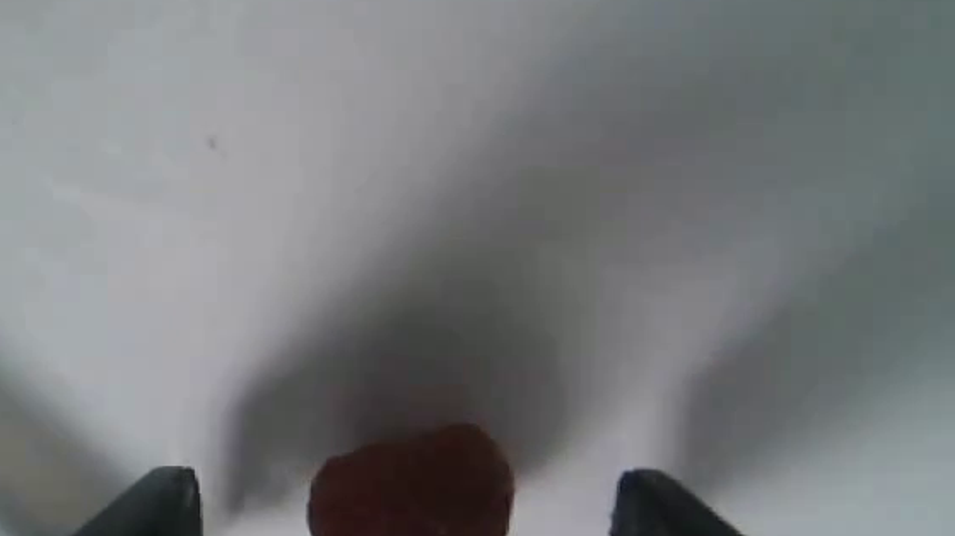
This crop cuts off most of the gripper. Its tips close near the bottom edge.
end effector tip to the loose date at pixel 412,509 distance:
0.011 m.
